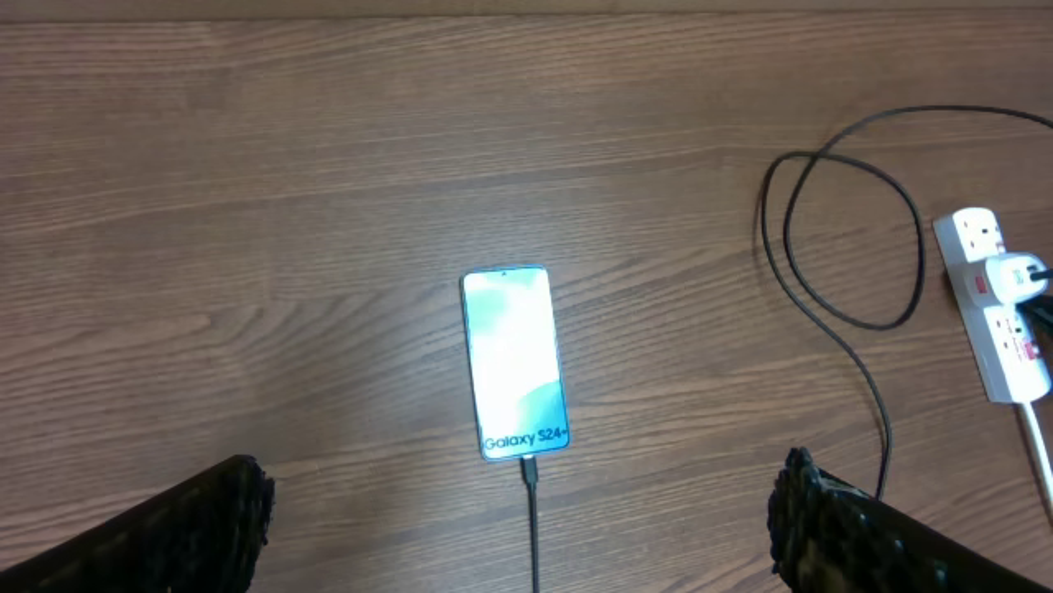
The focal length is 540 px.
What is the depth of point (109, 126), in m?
0.427
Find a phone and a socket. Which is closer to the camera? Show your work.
Phone: at (510, 320), depth ≈ 45.9 cm
Socket: at (1014, 373), depth ≈ 54.3 cm
Depths: 45.9 < 54.3
Closer: phone
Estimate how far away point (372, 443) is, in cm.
42.6
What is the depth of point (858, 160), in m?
0.580
